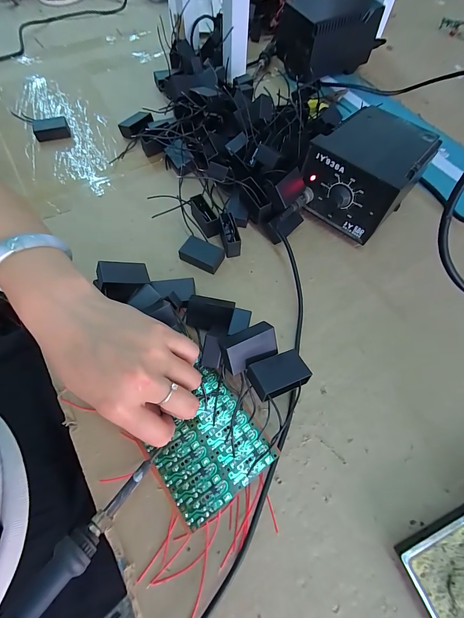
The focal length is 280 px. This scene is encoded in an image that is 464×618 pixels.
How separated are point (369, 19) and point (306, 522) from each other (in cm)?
74.6

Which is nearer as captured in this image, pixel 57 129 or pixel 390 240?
pixel 390 240

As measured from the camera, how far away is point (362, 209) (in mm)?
325

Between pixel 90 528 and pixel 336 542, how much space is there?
0.625 ft

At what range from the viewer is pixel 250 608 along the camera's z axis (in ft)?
0.687

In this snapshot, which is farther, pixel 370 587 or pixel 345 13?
pixel 345 13

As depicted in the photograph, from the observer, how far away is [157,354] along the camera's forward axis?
20.1cm

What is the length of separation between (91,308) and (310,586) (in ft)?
0.888

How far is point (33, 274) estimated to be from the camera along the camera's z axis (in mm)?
206

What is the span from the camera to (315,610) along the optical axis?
0.211 metres

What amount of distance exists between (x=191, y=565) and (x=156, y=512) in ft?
0.153

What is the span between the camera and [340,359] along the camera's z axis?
11.78 inches

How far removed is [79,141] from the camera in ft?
1.455

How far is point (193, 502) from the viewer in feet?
0.742

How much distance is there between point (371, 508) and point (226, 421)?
143 mm

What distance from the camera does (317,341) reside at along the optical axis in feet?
1.007

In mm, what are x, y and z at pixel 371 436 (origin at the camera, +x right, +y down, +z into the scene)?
(133, 122, 266)

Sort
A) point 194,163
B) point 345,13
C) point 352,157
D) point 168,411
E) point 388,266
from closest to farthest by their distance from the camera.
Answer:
point 168,411
point 352,157
point 388,266
point 194,163
point 345,13

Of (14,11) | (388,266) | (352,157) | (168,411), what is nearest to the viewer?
(168,411)

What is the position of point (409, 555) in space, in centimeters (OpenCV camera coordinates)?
(13.5, 18.7, 21.2)

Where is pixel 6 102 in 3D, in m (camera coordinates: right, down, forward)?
(-0.376, -0.345, 0.467)

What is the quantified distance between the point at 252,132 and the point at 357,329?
0.919ft

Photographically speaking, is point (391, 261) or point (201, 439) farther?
point (391, 261)
